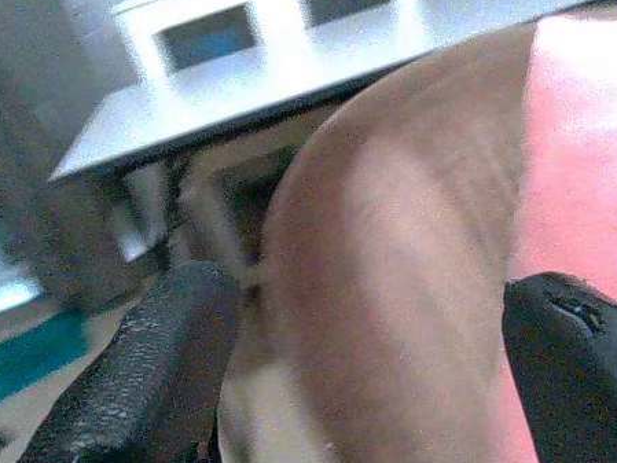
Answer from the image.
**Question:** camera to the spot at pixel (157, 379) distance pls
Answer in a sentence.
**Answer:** It's roughly 6.6 cm from the lens.

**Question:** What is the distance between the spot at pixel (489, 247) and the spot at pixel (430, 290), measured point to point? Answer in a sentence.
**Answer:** My estimate is 13.7 cm.

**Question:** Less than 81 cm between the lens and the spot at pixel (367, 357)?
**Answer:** yep

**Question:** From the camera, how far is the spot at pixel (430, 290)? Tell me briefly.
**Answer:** 51.6 cm, roughly.

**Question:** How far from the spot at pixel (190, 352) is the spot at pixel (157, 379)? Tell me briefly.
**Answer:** 0.7 cm or so.

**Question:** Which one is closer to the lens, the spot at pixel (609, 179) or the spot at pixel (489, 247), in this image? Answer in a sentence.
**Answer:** I'd say the spot at pixel (609, 179).

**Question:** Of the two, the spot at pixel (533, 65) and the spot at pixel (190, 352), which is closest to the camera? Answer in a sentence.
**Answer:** It looks like the spot at pixel (190, 352) is nearer.

